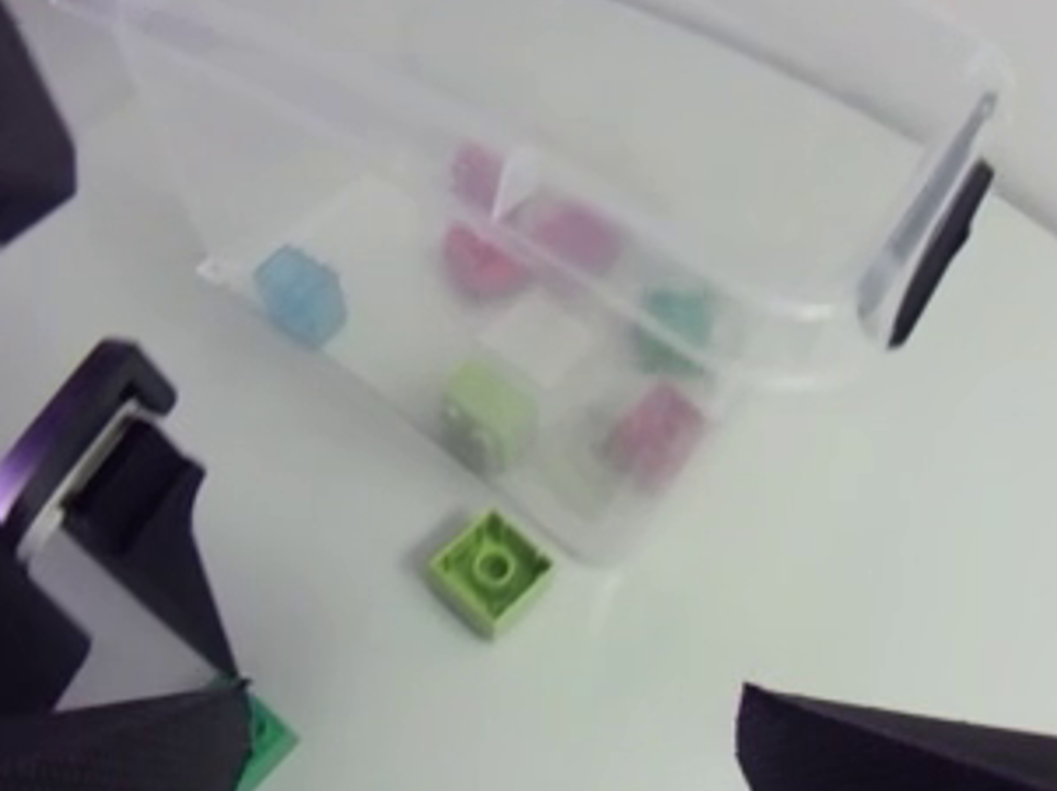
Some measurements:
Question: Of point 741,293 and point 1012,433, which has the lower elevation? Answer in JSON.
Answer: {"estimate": "point 1012,433"}

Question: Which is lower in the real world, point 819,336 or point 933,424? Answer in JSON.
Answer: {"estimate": "point 933,424"}

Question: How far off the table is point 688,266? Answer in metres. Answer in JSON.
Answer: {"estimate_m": 0.177}

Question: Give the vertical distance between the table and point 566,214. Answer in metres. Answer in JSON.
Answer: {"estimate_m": 0.174}

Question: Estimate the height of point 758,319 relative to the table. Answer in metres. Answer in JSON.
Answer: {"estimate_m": 0.174}

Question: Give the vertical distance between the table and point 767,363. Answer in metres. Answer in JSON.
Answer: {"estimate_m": 0.168}

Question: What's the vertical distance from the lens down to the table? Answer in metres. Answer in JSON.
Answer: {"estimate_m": 0.271}

